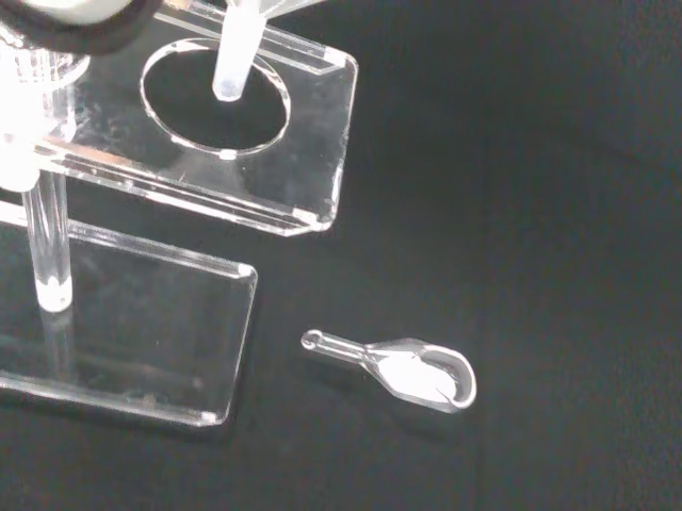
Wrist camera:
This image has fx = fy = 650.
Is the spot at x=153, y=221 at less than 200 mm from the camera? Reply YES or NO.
NO
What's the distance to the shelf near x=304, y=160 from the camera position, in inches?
7.9
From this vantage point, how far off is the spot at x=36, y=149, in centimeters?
18.1
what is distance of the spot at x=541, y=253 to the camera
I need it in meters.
0.475
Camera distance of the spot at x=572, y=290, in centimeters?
46.7
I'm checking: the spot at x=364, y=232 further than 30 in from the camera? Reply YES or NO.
NO
